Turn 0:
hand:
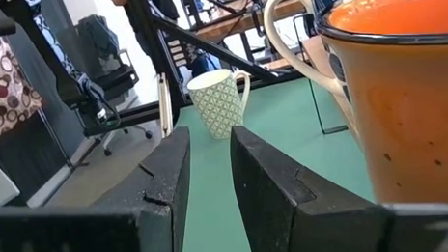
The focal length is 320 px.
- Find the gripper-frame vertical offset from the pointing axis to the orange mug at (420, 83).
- 0.033 meters up
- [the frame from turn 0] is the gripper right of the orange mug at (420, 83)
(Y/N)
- N
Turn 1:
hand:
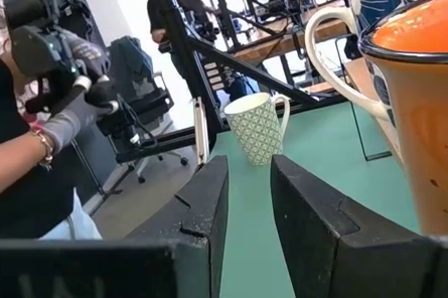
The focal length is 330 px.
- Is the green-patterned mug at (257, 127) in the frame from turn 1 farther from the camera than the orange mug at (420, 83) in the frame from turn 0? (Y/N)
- Y
